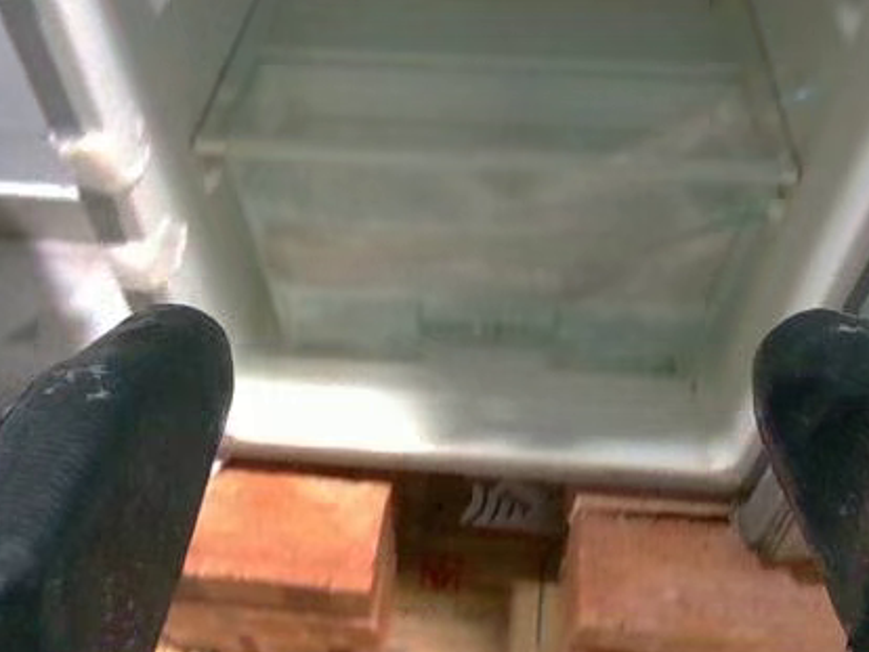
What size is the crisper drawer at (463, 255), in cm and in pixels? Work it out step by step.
True span ≈ 33.8 cm
Endpoints: (256, 244), (730, 271)
Apparent span = √((730 − 256)² + (271 − 244)²) = 475 px
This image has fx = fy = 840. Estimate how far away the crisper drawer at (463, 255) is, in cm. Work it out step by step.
Distance = focal length × true span / apparent span = 840 × 33.8 / 475 = 59.8 cm
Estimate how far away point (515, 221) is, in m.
0.575
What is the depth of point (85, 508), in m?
0.061
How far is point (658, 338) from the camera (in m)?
0.658
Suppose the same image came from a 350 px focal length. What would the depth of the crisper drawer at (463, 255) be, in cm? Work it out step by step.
Distance = focal length × true span / apparent span = 350 × 33.8 / 475 = 24.9 cm
